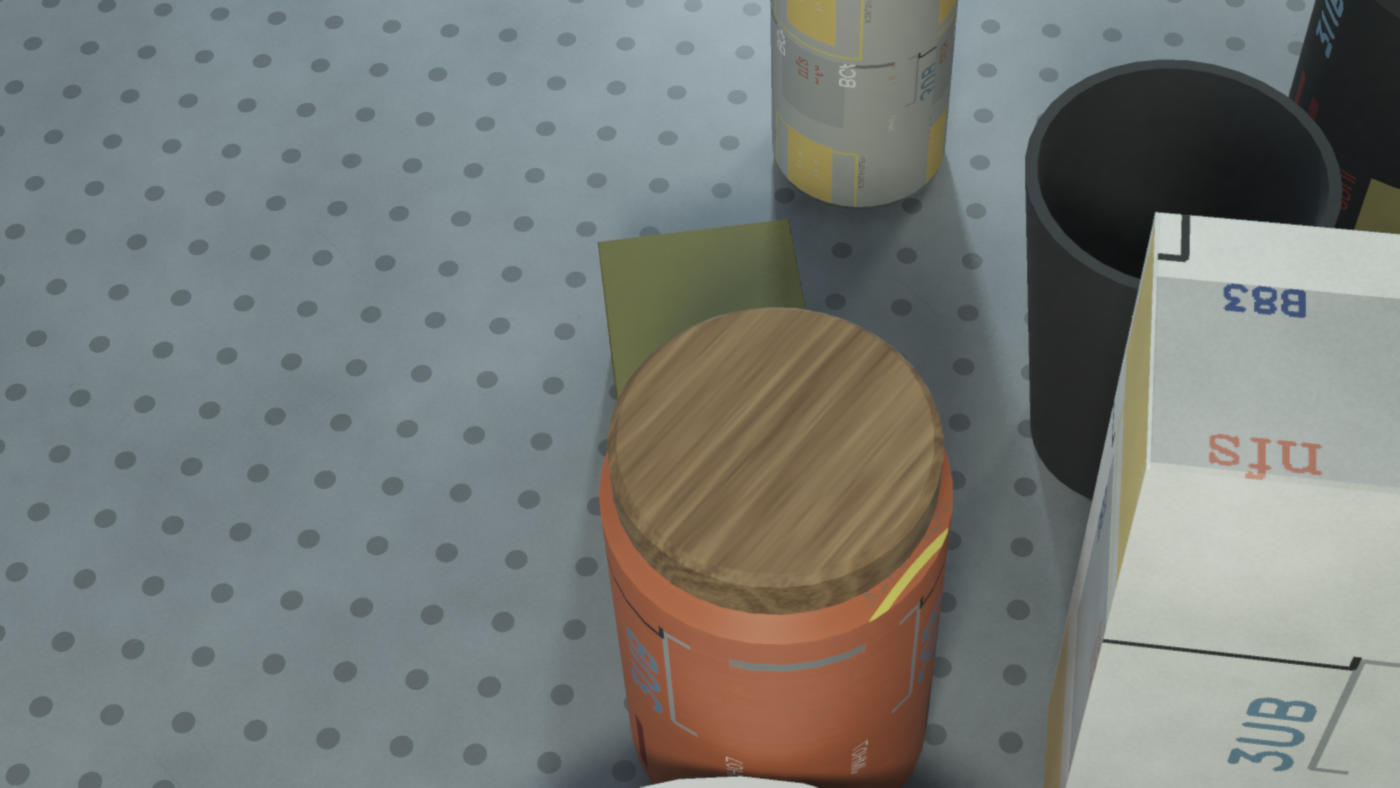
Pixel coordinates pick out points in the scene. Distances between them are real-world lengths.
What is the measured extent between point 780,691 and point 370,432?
0.19m

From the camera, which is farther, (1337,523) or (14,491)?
(14,491)

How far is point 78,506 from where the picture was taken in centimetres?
59.2

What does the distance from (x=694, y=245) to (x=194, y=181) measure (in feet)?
0.59

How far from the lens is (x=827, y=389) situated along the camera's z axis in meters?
0.45

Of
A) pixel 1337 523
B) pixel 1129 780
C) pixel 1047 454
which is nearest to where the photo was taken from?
pixel 1337 523

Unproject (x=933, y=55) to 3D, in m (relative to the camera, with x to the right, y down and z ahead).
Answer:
(0.065, -0.095, 0.595)

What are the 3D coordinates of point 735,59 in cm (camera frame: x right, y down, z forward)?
(1.1, -10.7, 68.0)

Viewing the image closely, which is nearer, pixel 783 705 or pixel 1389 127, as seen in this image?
pixel 783 705

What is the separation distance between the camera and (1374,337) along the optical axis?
368mm

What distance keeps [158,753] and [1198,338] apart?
0.31m

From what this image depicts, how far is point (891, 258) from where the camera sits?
2.073ft

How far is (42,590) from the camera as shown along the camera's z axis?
0.58 metres

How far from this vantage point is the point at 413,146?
0.66 m

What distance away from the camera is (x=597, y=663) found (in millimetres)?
558

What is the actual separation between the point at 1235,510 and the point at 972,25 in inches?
13.86

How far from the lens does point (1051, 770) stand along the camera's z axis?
51.0cm

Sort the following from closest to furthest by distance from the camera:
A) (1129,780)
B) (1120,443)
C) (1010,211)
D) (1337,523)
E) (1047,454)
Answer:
(1337,523) → (1120,443) → (1129,780) → (1047,454) → (1010,211)

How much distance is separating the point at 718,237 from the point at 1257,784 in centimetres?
21.0

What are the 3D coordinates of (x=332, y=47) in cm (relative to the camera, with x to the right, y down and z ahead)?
(-11.9, -11.2, 69.0)

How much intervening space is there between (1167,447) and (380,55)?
0.40 metres

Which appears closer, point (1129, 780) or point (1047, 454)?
point (1129, 780)

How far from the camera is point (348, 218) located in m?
0.65
